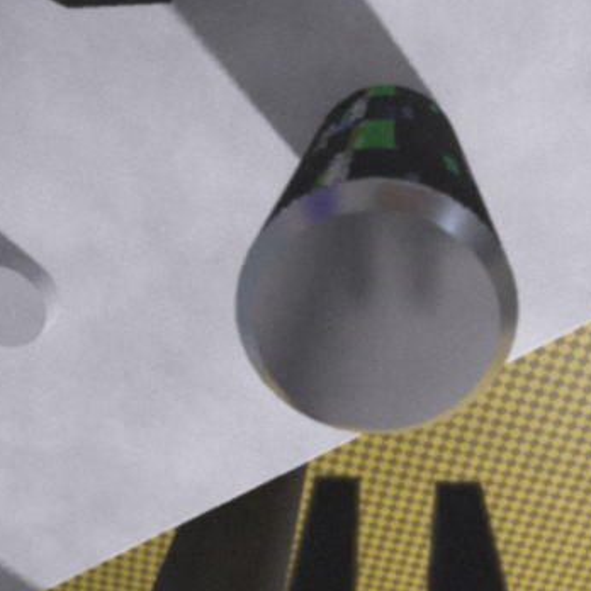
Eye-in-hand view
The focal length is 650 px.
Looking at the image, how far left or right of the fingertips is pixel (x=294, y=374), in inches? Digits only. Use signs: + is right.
-0.7
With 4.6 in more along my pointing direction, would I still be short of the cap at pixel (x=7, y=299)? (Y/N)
Y
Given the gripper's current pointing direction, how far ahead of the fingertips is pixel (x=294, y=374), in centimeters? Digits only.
4.5
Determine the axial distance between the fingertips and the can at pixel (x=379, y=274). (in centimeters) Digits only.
4.4
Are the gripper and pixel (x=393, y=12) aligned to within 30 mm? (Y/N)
N
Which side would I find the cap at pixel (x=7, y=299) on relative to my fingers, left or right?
left
